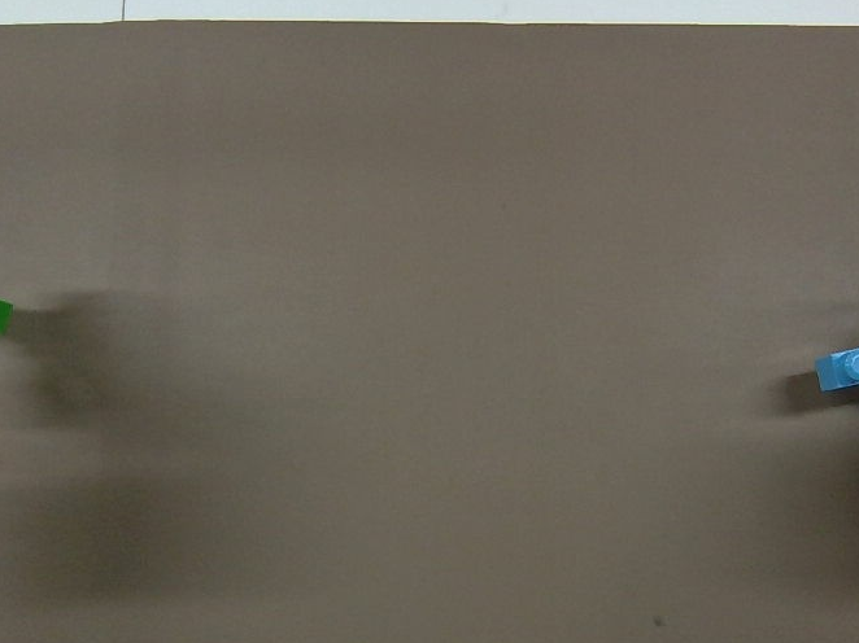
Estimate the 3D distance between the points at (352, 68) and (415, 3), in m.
0.094
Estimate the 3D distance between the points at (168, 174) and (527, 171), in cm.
35.7
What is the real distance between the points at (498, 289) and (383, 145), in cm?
18.7
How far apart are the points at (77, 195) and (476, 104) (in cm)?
40.7
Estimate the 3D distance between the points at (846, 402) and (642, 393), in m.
0.195
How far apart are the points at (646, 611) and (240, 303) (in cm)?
49.2
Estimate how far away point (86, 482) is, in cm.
84.4
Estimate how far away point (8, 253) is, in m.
0.877
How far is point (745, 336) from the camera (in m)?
0.867
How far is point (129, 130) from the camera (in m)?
0.887
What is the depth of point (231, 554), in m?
0.844
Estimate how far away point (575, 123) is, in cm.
88.9
